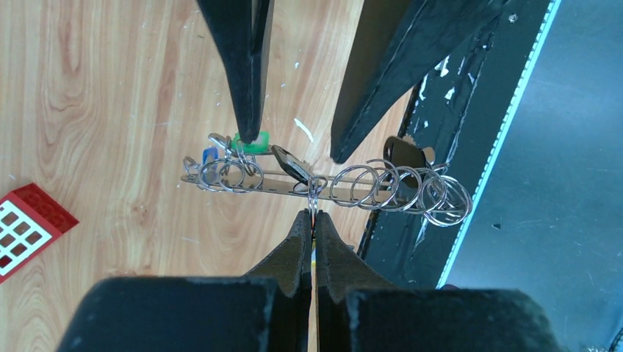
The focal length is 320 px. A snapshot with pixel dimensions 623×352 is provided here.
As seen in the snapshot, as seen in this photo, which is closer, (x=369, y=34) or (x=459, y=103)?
(x=369, y=34)

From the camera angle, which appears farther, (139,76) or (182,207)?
(182,207)

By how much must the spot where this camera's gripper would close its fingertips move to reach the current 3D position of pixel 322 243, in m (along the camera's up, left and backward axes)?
(-0.003, -0.003, 0.047)

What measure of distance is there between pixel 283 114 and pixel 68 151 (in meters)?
0.239

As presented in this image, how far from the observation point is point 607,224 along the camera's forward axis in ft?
1.514

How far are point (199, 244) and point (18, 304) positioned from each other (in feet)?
0.769

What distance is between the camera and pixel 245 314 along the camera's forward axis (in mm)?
32

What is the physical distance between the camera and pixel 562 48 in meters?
0.378

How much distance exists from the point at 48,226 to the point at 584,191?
0.669 m

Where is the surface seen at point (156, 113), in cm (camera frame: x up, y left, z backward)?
(7.2, 17.5, -34.6)

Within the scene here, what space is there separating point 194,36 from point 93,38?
99 mm

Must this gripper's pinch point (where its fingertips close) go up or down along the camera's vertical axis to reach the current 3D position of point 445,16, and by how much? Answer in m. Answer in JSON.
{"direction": "up", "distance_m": 0.052}

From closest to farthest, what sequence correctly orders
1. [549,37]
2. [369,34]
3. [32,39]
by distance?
[369,34] < [32,39] < [549,37]

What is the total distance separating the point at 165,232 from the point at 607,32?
1.923 feet

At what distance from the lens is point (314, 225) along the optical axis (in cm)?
12.3

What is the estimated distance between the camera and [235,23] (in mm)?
72

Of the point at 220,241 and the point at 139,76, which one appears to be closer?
the point at 139,76

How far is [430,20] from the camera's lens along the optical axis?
6.7 centimetres

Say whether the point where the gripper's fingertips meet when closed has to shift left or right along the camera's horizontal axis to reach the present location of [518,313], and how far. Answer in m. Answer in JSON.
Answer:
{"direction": "right", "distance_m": 0.022}

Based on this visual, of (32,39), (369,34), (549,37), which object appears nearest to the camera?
(369,34)

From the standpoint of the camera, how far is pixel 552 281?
1.574ft

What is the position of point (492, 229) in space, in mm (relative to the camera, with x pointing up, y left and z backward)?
(-71, -244, -439)

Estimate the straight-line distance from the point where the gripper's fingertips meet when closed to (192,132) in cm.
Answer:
25.9

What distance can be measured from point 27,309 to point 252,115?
0.486 m

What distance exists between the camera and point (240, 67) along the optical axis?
0.083 meters

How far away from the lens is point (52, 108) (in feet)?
1.088

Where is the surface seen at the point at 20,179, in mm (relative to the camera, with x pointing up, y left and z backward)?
(0, 328, -348)
